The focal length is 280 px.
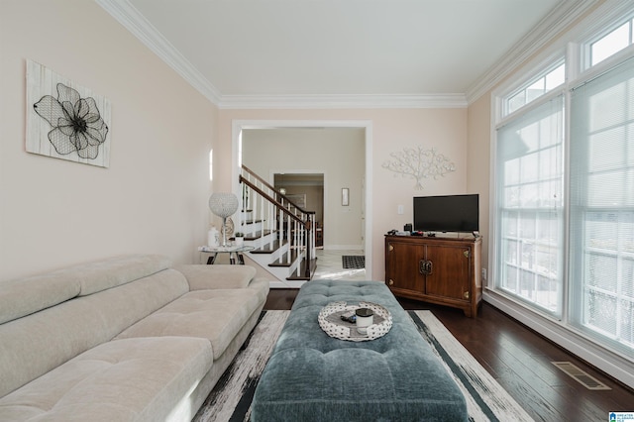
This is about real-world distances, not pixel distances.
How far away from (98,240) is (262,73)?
2.44 meters

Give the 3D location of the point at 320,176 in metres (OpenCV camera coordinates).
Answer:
(0.12, -1.19, 9.91)

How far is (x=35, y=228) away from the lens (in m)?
1.61

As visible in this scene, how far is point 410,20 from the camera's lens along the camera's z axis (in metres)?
2.38

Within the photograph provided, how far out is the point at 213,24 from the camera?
2471 millimetres

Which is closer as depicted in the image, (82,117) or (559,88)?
(82,117)

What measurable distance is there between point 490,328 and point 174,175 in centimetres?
349

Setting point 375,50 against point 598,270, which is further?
point 375,50

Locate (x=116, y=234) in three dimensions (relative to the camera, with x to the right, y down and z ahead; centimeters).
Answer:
(-155, 18, 219)

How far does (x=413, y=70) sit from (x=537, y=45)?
1.12 m

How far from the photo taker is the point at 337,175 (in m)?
7.86

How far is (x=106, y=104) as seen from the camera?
210 cm

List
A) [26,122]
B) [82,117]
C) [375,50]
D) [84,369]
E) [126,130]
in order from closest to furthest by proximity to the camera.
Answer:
[84,369]
[26,122]
[82,117]
[126,130]
[375,50]

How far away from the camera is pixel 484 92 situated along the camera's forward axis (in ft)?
11.5

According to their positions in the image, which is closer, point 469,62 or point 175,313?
point 175,313

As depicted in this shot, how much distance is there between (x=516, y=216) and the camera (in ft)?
9.71

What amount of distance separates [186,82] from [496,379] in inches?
156

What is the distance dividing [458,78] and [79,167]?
3.87 m

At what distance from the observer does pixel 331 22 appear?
241cm

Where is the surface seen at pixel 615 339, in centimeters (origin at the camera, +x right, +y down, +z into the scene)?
(197, 84, 187)

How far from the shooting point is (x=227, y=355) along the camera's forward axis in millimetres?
1792

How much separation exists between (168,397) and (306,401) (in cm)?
54

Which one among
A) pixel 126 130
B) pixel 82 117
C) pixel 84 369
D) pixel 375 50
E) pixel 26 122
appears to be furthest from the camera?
pixel 375 50
